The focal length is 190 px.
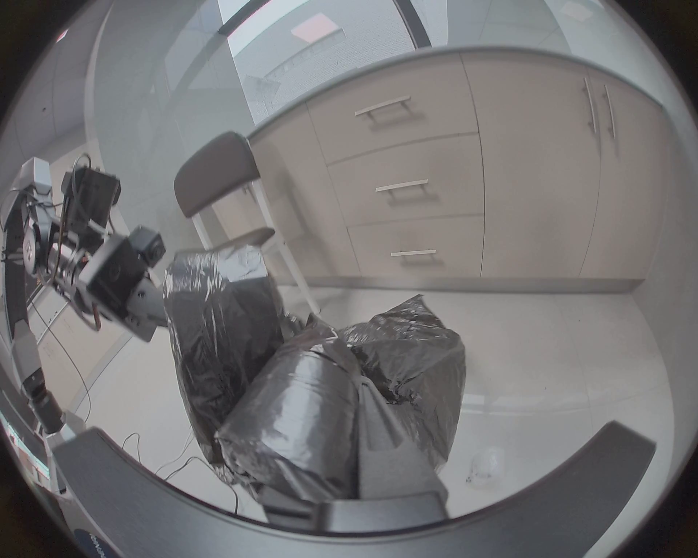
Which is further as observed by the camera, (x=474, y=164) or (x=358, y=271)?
(x=358, y=271)

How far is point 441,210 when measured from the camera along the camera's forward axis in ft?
1.632

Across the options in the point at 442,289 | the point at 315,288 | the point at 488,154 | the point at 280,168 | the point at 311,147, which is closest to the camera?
the point at 488,154

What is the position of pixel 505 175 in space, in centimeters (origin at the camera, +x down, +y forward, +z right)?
(-27.0, 35.8, 40.6)

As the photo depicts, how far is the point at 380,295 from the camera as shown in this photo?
0.832 m

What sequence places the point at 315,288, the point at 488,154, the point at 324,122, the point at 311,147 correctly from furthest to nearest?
the point at 315,288
the point at 311,147
the point at 324,122
the point at 488,154

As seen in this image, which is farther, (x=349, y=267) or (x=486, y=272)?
(x=349, y=267)

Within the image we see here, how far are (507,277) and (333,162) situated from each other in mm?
684

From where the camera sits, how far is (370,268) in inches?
29.15

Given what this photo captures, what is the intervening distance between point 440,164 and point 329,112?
354 millimetres

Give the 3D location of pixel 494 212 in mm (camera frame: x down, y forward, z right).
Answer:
(-188, 428, 408)

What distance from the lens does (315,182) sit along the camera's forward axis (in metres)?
0.602

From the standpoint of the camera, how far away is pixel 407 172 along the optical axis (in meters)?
0.472

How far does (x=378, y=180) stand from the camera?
0.519 m

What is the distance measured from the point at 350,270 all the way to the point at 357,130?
518mm

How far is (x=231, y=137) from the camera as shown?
450 millimetres

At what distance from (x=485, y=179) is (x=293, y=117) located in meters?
0.605

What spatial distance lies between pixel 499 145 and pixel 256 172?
694 mm

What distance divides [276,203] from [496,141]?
0.778 meters

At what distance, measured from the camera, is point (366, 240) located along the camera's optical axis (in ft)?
2.197

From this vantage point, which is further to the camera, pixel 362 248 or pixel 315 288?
pixel 315 288

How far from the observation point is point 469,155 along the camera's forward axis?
1.226ft

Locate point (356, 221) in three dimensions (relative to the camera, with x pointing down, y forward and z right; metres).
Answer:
(-0.203, 0.635, 0.028)
